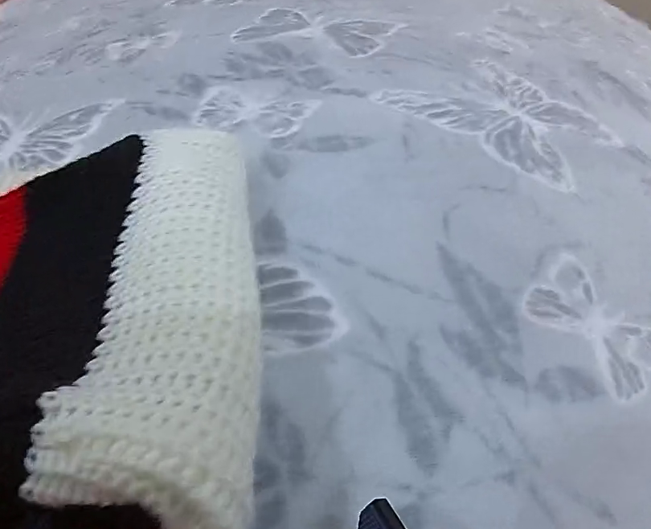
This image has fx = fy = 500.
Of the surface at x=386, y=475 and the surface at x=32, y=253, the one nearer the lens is the surface at x=386, y=475.
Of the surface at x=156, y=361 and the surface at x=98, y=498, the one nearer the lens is the surface at x=98, y=498.
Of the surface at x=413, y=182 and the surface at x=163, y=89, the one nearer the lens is the surface at x=413, y=182.
